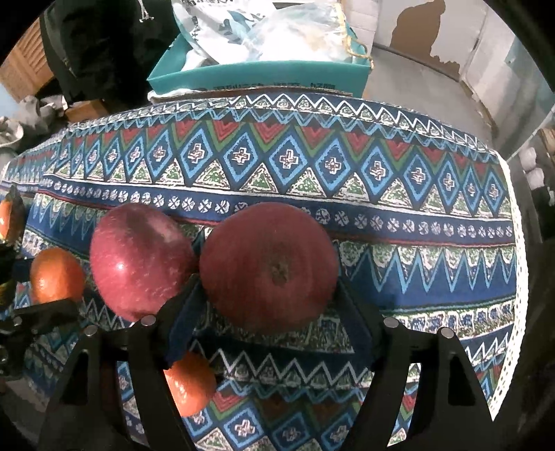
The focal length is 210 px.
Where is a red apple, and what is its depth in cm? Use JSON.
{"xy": [269, 265], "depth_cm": 8.4}
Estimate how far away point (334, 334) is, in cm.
12.4
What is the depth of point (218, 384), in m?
0.116
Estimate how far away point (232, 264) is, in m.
0.087
